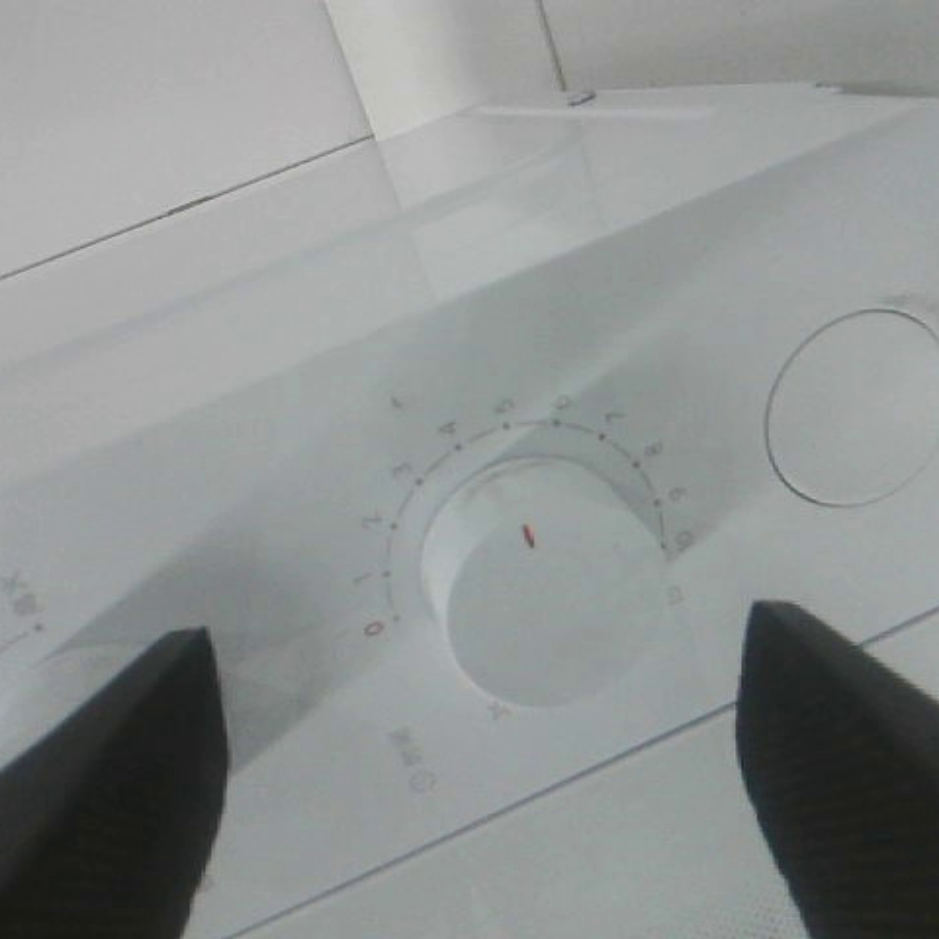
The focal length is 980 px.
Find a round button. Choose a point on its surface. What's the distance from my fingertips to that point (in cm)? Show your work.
Where the fingertips would meet: at (457, 688), depth ≈ 12.0 cm
Round button: at (857, 419), depth ≈ 17.1 cm
Ahead = object depth - fingertip depth = 17.1 - 12.0 = 5.1 cm
Right of the fingertips ≈ 7.0 cm
Down from the fingertips ≈ -3.4 cm
Total distance = sqrt(ahead^2 + right^2 + down^2) = sqrt(5.1^2 + 7.0^2 + (-3.4)^2) = 9.3 cm
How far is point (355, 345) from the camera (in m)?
0.148
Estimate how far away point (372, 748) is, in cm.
17.0
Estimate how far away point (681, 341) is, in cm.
15.9
